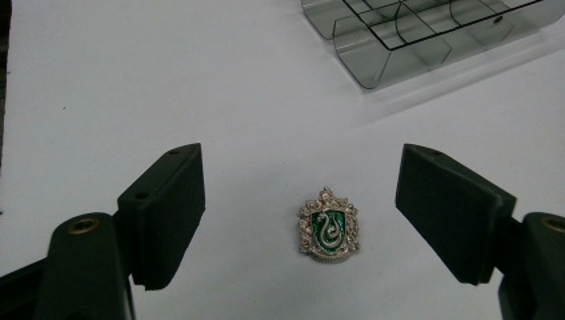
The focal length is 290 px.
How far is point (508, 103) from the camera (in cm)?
21.4
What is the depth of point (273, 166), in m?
0.188
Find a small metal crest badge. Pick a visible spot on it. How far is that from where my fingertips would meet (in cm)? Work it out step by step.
Where the fingertips would meet: pixel (308, 176), depth: about 11.2 cm
Small metal crest badge: pixel (328, 224), depth: about 15.9 cm
Forward = object depth - fingertip depth = 15.9 - 11.2 = 4.7 cm
Right of the fingertips: about 1.5 cm
Down from the fingertips: about 2.9 cm
Total distance = sqrt(forward^2 + right^2 + down^2) = sqrt(4.7^2 + 1.5^2 + 2.9^2) = 5.7 cm
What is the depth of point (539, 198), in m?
0.178
